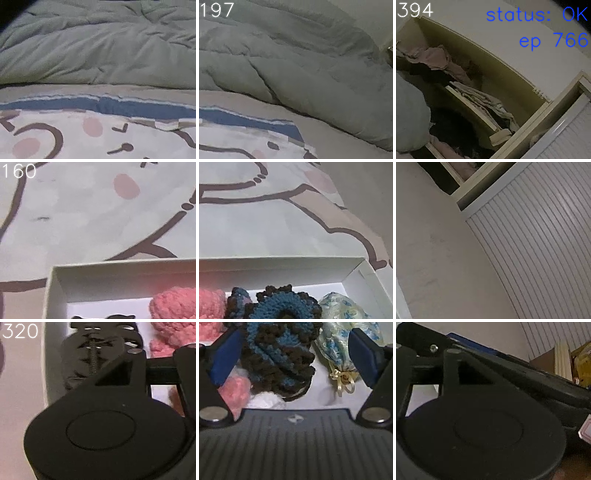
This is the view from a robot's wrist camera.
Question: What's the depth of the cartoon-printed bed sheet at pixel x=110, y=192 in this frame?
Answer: From the viewpoint of this photo, the cartoon-printed bed sheet at pixel x=110, y=192 is 0.246 meters away.

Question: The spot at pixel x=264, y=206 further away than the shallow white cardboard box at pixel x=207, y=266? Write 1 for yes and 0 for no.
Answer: 1

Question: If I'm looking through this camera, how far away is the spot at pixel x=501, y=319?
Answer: The distance between the lens and the spot at pixel x=501, y=319 is 0.640 meters.

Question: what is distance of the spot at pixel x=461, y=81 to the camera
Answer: In this image, the depth of the spot at pixel x=461, y=81 is roughly 0.903 meters.

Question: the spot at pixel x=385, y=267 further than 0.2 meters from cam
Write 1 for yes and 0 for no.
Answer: 1

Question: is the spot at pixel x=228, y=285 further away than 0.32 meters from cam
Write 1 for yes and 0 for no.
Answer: 0

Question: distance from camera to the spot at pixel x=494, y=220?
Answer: The depth of the spot at pixel x=494, y=220 is 0.822 meters.

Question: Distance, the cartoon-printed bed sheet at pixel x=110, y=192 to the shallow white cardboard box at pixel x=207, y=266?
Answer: Taking depth into account, the cartoon-printed bed sheet at pixel x=110, y=192 and the shallow white cardboard box at pixel x=207, y=266 are 0.159 meters apart.

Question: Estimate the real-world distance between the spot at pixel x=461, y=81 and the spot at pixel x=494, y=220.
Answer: As the crow flies, the spot at pixel x=461, y=81 to the spot at pixel x=494, y=220 is 0.723 meters.

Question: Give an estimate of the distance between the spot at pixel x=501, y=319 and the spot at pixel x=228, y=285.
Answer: The straight-line distance between the spot at pixel x=501, y=319 and the spot at pixel x=228, y=285 is 0.787 meters.

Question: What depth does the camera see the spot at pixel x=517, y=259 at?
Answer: In camera coordinates, the spot at pixel x=517, y=259 has a depth of 0.757 meters.

